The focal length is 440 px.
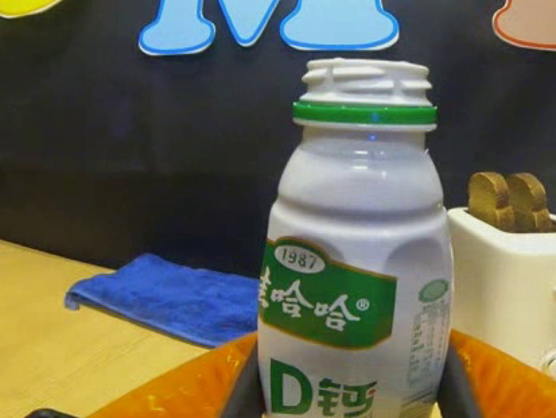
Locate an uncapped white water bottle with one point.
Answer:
[353, 287]

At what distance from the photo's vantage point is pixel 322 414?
0.352ft

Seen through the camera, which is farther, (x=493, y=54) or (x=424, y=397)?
(x=493, y=54)

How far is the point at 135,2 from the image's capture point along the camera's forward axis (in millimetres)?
467

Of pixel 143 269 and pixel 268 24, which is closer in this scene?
pixel 268 24

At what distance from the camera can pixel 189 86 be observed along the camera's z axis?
18.68 inches

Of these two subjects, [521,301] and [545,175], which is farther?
[545,175]

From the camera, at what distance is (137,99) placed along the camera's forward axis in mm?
494

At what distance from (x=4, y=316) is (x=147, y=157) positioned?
284 mm

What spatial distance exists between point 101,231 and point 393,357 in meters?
0.545

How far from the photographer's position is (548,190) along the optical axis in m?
0.438

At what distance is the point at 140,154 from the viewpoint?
51.4 cm

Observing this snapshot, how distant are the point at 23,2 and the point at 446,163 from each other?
669 millimetres

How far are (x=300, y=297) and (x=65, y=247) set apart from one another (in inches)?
23.78

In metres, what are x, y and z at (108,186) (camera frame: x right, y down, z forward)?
(-0.225, -0.027, 0.540)

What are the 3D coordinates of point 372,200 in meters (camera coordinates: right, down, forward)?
(0.020, -0.002, 0.091)

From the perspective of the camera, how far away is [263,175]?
1.596 feet

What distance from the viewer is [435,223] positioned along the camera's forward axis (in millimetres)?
96
